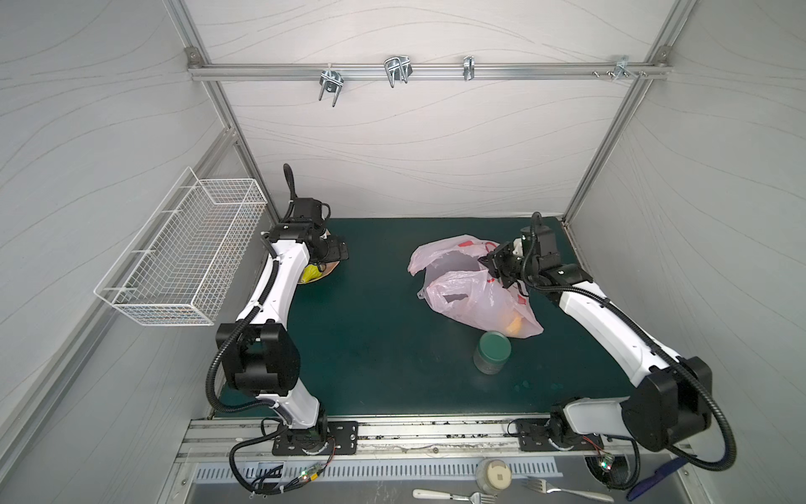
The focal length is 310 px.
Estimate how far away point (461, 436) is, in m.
0.765
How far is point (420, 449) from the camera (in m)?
0.743
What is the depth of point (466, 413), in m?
0.794
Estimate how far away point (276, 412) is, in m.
0.549
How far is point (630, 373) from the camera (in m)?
0.463
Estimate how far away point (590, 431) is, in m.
0.598
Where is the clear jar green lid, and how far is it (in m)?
(490, 358), 0.777 m
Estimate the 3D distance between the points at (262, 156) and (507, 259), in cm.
87.7
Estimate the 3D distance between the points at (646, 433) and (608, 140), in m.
0.881
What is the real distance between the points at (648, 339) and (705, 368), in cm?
6.8
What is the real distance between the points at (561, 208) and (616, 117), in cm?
39.7
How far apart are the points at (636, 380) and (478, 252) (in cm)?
45.1
